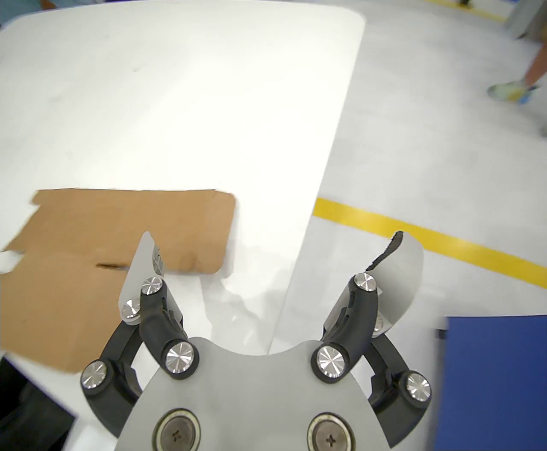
depth reading for the surface at 151,211: 19 centimetres
greater camera distance (the surface at 215,27, the surface at 250,251): The surface at 215,27
straight-line distance the surface at 130,119 to the surface at 215,27: 22 centimetres
